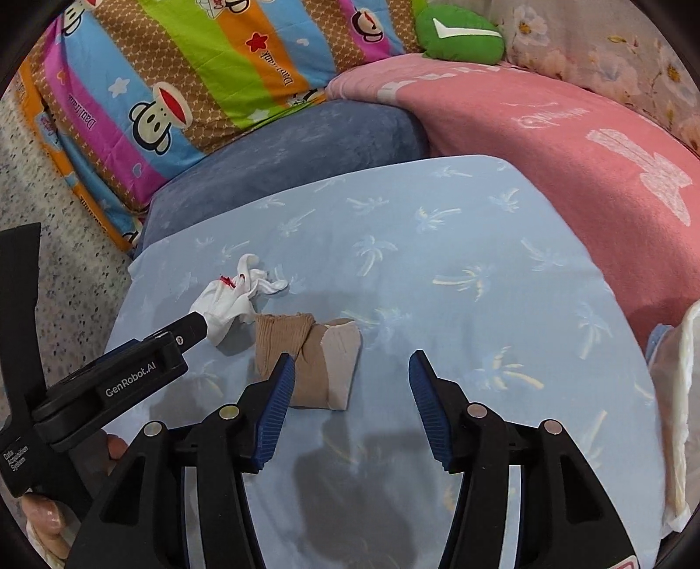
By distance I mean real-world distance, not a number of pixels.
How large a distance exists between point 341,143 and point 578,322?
540 mm

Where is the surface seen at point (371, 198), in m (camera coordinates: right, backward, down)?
(0.024, -0.311, -0.114)

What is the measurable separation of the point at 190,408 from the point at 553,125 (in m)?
0.598

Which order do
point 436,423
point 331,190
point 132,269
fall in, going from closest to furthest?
1. point 436,423
2. point 331,190
3. point 132,269

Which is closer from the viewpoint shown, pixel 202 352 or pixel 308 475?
pixel 308 475

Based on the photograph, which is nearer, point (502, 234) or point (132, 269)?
point (502, 234)

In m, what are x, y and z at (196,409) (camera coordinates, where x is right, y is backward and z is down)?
(-0.143, -0.202, 0.106)

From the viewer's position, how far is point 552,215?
0.767 ft

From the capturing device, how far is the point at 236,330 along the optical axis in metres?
0.243

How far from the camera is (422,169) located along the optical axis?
1.076 ft

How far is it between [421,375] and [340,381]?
0.293ft

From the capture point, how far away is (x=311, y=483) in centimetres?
15.1

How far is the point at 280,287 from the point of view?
0.252 metres

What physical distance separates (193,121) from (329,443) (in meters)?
0.853

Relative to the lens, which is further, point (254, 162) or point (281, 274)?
point (254, 162)

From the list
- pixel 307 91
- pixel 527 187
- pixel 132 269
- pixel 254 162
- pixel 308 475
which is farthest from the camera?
pixel 307 91

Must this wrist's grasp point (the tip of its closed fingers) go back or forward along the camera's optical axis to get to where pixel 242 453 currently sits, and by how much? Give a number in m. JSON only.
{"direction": "back", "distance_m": 0.066}

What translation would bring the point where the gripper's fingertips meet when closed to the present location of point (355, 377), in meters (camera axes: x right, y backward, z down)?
(0.002, -0.062, 0.023)

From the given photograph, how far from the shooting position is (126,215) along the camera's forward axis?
0.628 m

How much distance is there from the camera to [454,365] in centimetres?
17.7

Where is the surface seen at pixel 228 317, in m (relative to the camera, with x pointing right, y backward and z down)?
(-0.097, -0.197, 0.019)

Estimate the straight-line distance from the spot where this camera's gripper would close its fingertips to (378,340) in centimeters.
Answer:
7.7

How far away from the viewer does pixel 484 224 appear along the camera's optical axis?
246 millimetres

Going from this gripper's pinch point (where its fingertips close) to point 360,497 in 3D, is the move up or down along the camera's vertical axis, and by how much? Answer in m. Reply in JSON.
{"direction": "down", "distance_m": 0.094}

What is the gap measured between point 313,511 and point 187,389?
0.164 metres

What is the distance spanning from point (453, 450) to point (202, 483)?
68mm

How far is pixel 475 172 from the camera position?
0.304 metres
